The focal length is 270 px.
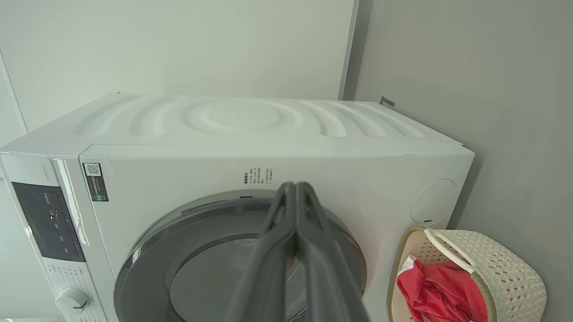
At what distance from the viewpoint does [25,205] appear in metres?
0.42

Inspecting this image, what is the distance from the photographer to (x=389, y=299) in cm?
57.2

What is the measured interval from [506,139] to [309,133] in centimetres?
37.5

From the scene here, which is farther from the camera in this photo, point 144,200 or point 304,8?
point 304,8

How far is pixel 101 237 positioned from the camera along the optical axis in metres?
0.46

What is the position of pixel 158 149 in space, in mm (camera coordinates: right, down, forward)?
(-206, -18, 433)

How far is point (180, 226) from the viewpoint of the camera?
422 mm

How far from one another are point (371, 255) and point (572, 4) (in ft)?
1.72

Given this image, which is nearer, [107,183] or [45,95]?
[107,183]

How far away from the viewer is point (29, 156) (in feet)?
1.28

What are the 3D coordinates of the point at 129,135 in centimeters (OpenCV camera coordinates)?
(-27.8, -4.5, 47.9)

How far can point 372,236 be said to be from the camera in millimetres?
521

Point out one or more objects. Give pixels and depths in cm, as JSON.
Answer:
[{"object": "washing machine", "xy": [264, 127], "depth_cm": 57.2}, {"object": "cream basket", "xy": [512, 282], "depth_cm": 37.6}, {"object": "red clothes", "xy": [441, 293], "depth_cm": 48.7}]

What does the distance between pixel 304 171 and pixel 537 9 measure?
47.0cm

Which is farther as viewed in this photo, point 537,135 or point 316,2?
point 316,2

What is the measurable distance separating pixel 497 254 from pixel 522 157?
18.0 centimetres

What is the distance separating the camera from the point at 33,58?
88.9cm

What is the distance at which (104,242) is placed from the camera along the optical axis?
45.9cm
